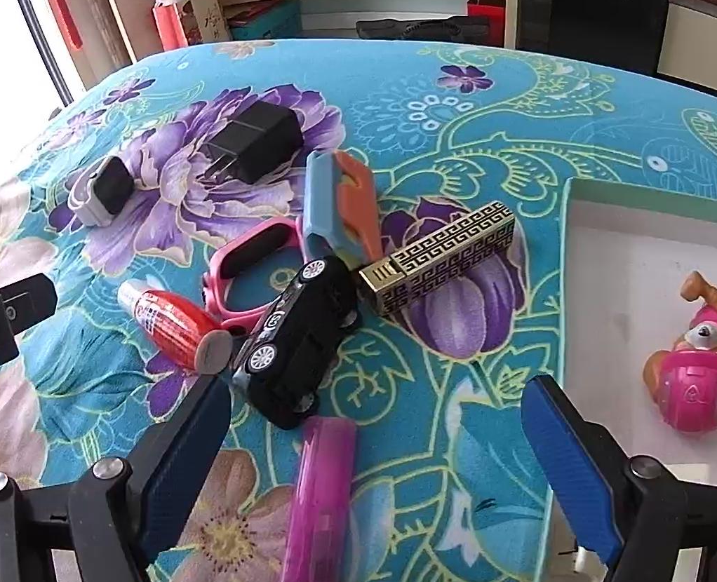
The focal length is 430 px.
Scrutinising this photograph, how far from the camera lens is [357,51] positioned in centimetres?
35.6

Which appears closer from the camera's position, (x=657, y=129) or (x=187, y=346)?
(x=187, y=346)

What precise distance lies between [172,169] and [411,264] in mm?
198

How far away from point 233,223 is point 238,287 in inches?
1.88

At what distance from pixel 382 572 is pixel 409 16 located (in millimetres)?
1676

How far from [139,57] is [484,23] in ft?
3.769

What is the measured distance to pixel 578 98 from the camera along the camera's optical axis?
26.4cm

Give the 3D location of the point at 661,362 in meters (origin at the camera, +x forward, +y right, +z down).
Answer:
(0.133, 0.115, 0.029)

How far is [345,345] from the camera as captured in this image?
0.184 meters

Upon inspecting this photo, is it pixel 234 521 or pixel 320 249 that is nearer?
pixel 234 521

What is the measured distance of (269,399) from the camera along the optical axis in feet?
0.481

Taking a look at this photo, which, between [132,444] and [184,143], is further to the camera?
[184,143]

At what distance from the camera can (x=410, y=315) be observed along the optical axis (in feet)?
0.624

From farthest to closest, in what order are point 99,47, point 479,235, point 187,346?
point 99,47 > point 479,235 > point 187,346

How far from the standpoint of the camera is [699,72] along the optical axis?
819mm

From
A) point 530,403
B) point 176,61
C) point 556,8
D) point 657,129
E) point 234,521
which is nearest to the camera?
point 530,403

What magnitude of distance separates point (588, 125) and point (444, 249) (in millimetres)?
161

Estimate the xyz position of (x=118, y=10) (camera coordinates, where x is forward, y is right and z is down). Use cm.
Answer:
(101.9, -79.9, -89.5)

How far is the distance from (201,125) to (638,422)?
1.147 ft

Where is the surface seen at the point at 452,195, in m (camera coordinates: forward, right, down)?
(0.229, 0.051, -0.052)

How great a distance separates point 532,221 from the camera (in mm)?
212

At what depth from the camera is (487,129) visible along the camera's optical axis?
0.836ft

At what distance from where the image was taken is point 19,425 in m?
0.168
